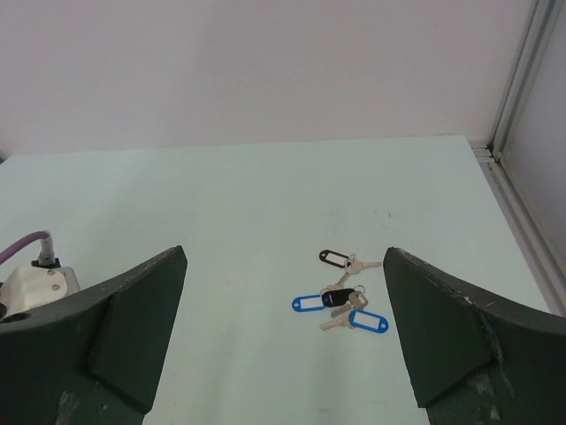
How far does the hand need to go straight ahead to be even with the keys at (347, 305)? 0.110 m.
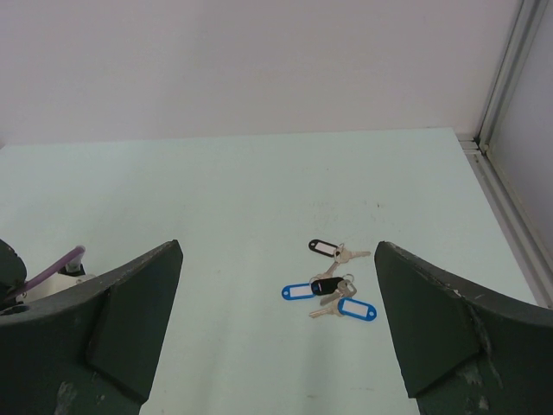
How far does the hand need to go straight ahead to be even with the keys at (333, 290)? 0.120 m.
